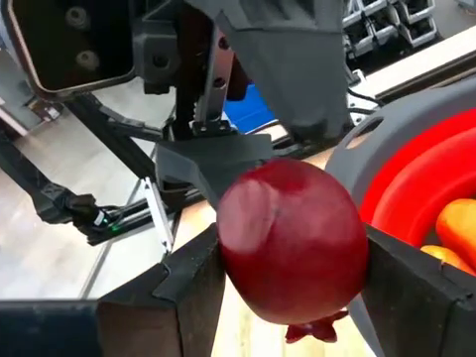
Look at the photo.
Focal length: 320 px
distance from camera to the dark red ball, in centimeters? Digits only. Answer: 7.9
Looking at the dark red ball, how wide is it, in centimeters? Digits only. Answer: 3.9
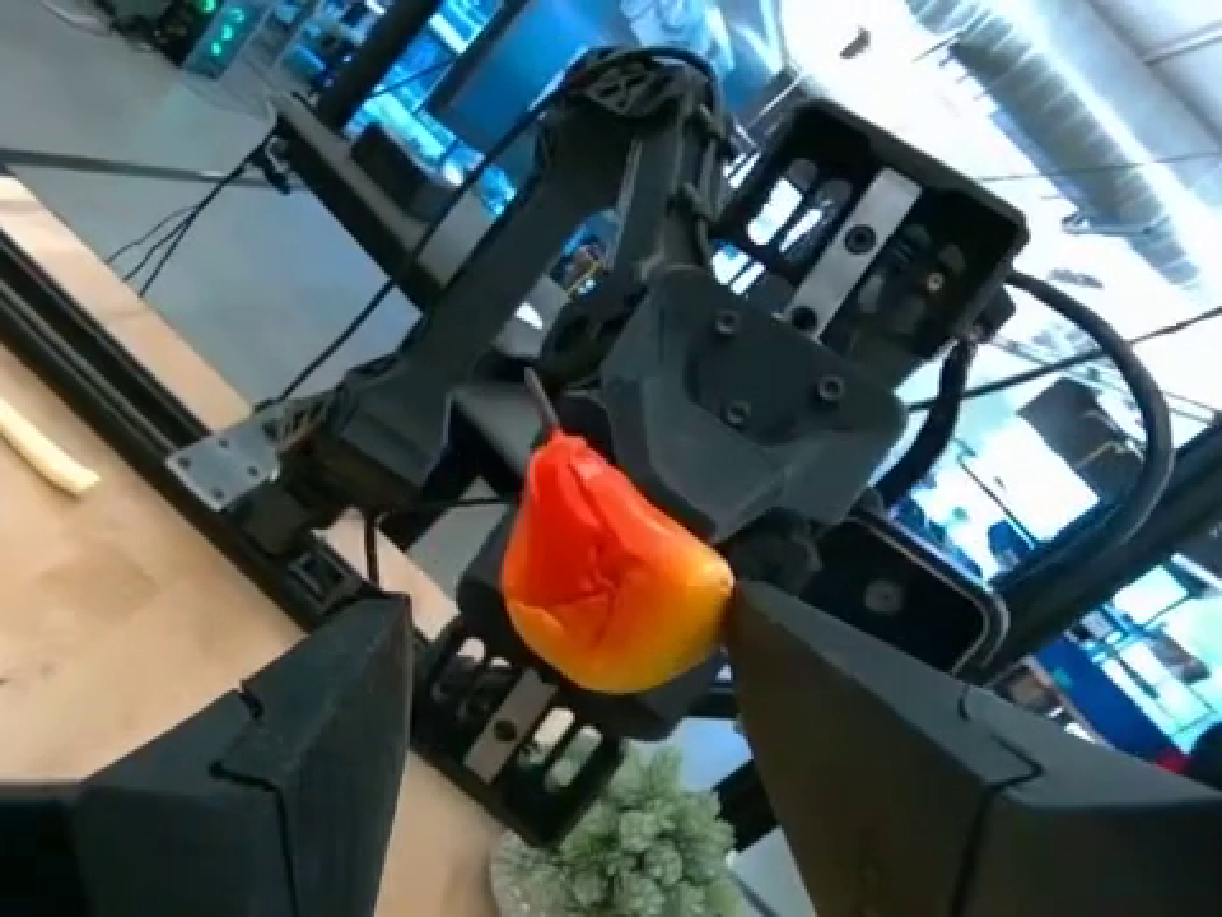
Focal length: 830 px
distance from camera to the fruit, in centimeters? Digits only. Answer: 10.7
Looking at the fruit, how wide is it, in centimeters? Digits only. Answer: 3.1
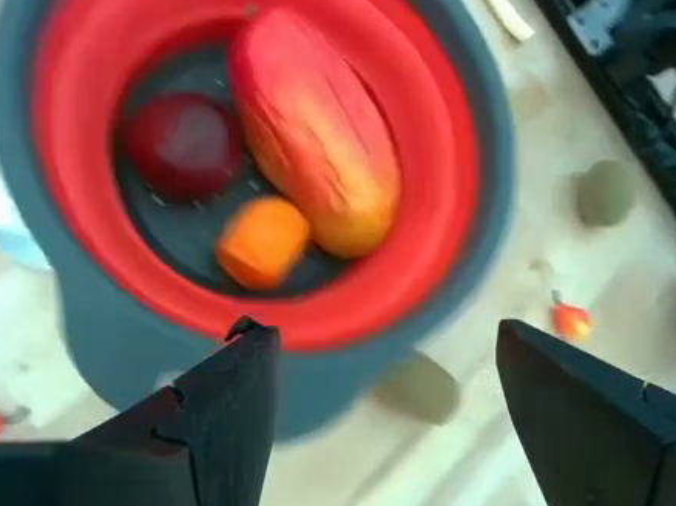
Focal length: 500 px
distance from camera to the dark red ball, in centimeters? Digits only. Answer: 20.6
